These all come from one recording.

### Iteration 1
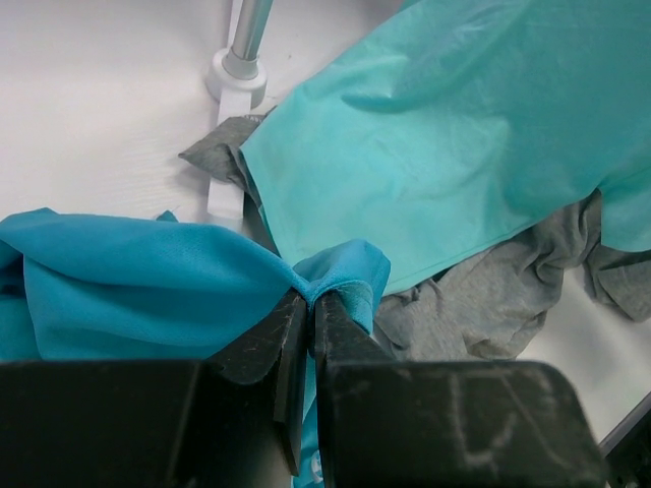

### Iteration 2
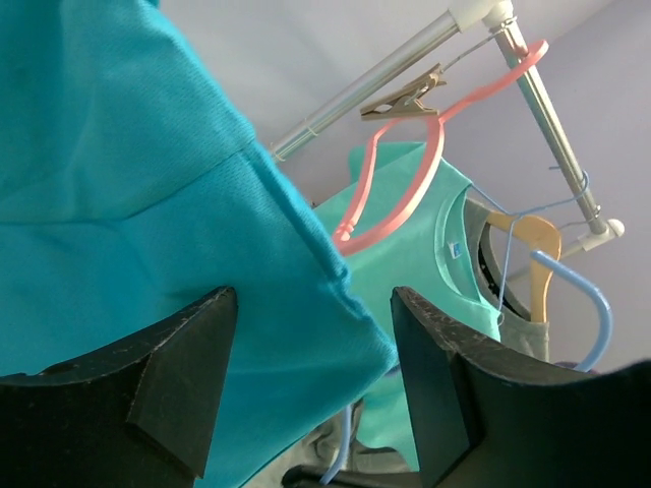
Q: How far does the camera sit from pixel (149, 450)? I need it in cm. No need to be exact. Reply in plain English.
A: The camera depth at pixel (149, 450) is 8 cm.
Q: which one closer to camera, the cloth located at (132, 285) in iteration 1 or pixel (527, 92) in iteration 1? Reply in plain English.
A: Looking at the cloth located at (132, 285) in iteration 1 and pixel (527, 92) in iteration 1, what sits nearer the lens is the cloth located at (132, 285) in iteration 1.
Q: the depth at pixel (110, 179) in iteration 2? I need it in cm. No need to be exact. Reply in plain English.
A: Pixel (110, 179) in iteration 2 sits 14 cm from the camera.
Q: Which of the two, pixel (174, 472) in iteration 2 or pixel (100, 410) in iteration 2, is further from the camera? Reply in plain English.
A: When pixel (174, 472) in iteration 2 and pixel (100, 410) in iteration 2 are compared by camera distance, the farther is pixel (174, 472) in iteration 2.
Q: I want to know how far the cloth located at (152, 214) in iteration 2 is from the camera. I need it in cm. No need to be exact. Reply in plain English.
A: The depth of the cloth located at (152, 214) in iteration 2 is 14 cm.
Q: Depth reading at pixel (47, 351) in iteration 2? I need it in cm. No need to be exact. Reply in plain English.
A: Measured from the camera, pixel (47, 351) in iteration 2 is 16 cm away.
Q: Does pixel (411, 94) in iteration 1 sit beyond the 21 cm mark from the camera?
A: yes
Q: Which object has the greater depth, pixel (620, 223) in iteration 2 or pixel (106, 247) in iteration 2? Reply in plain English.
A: Depth comparison of pixel (620, 223) in iteration 2 and pixel (106, 247) in iteration 2: the farther is pixel (620, 223) in iteration 2.
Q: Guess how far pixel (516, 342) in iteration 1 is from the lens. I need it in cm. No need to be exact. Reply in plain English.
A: The distance from the camera to pixel (516, 342) in iteration 1 is 38 cm.
